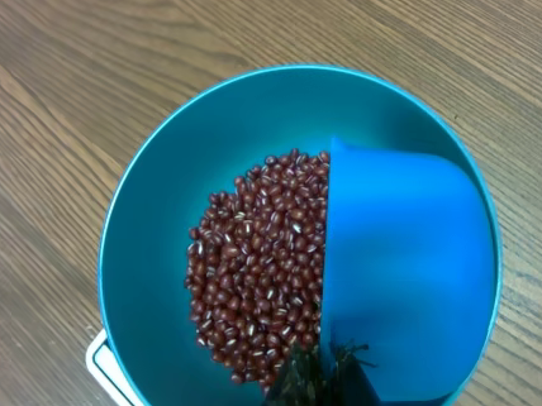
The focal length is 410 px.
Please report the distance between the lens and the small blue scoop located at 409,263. 10.2 cm
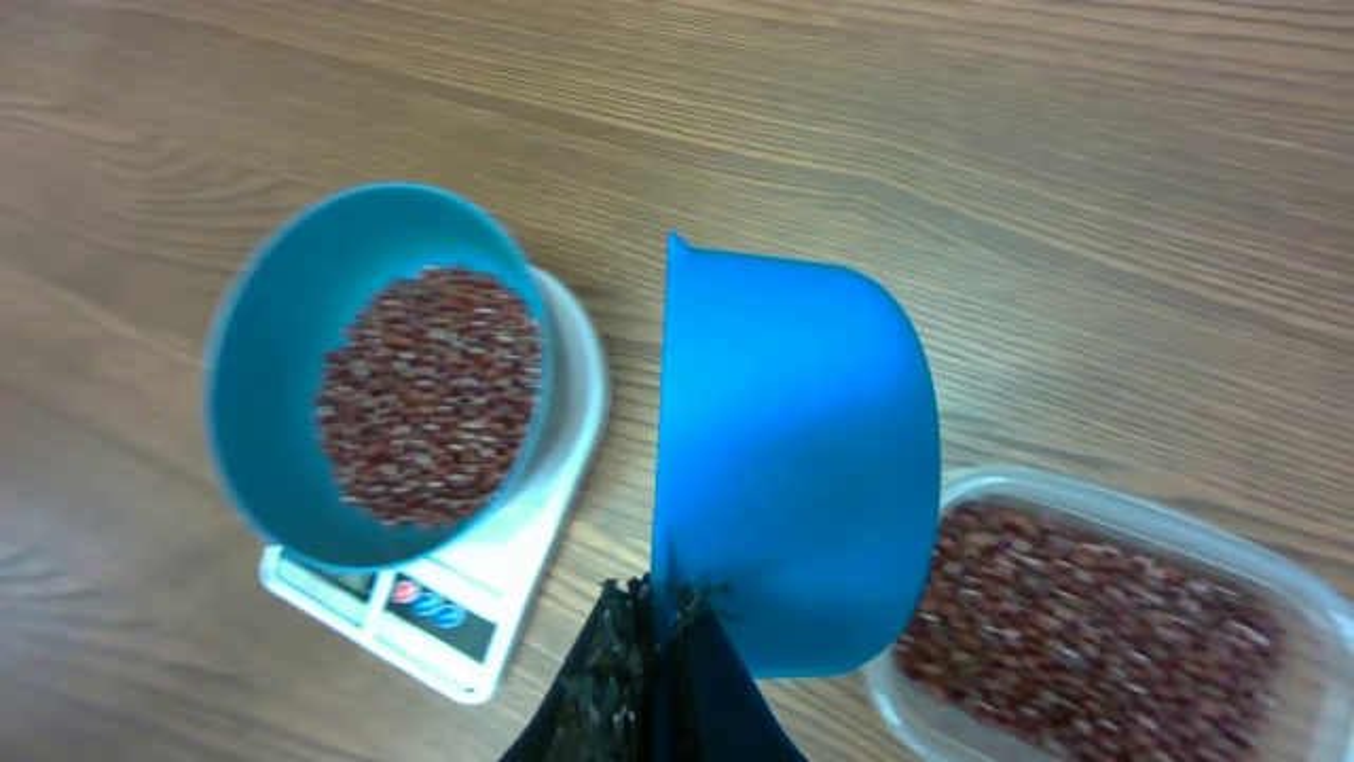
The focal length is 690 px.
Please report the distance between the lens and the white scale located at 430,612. 35.8 cm
